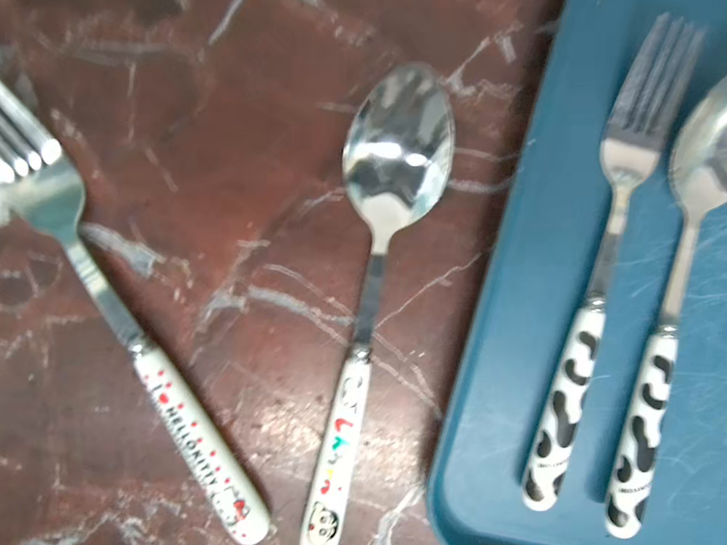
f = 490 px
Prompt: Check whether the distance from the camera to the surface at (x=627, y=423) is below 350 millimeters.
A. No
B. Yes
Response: B

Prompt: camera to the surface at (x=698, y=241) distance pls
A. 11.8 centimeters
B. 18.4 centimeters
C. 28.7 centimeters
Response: B

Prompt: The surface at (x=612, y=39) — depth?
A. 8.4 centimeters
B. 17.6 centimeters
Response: B

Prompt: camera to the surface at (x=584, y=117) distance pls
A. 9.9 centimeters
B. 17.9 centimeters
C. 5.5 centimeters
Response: B

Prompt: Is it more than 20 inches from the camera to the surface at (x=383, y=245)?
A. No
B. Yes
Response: A

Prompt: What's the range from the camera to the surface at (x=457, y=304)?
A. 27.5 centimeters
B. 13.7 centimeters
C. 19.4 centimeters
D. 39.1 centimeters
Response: C

